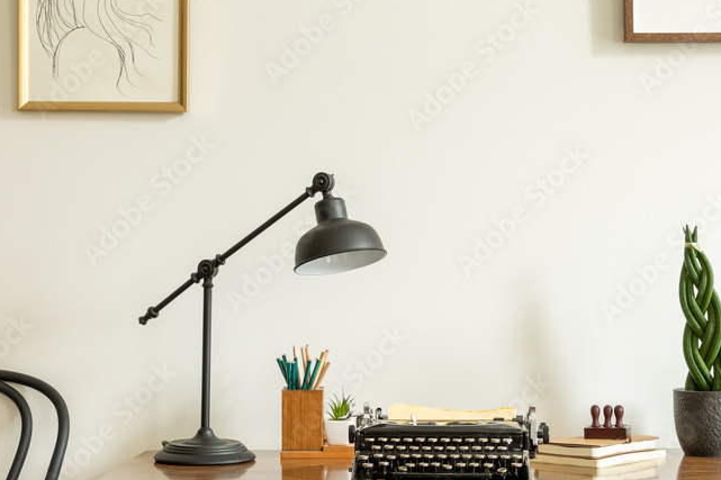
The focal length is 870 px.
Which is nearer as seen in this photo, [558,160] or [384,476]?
[384,476]

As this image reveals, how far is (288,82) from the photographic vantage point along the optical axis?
82.2 inches

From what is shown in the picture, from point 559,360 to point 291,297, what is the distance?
2.13 ft

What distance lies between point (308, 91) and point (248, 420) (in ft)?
2.59

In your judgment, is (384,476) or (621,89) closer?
(384,476)

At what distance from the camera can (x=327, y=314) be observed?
2.07 metres

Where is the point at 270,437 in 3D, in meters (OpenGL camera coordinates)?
(-0.21, -0.46, -2.05)

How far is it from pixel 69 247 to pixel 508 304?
105cm

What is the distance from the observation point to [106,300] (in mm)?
2088

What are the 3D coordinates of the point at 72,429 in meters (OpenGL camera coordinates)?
(-0.67, -0.45, -2.08)

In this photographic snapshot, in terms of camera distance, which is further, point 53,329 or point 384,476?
point 53,329

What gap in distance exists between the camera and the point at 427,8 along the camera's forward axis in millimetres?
2076

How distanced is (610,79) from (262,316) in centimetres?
100

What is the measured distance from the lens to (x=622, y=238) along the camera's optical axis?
2.04m

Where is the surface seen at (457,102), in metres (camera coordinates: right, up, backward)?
(0.23, 0.33, -2.06)

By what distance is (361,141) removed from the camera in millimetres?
2071

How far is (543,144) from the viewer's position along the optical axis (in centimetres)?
205

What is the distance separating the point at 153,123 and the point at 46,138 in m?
0.25

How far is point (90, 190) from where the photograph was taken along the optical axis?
6.87 feet

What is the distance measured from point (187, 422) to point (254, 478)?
468mm

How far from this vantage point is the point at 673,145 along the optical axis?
6.68ft
